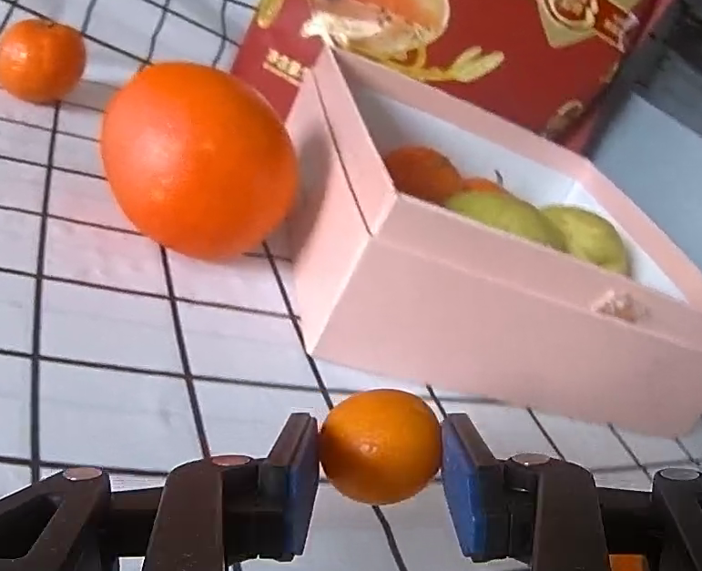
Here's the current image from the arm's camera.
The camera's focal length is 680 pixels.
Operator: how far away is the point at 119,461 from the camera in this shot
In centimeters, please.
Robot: 16.7 cm from the camera.
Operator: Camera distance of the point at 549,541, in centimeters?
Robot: 7.6 cm or so.
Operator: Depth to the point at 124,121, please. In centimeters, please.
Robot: Estimated at 22.9 cm.
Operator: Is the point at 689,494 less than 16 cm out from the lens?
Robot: yes
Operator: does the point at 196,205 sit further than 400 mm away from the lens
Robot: no
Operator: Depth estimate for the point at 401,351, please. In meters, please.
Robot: About 0.246 m.
